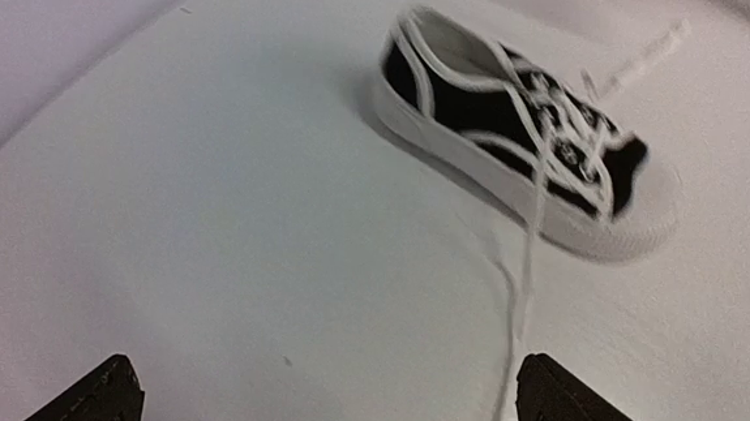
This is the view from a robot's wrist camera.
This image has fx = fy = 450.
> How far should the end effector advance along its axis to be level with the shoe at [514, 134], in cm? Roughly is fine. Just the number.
17
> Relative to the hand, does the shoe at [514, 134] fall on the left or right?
right
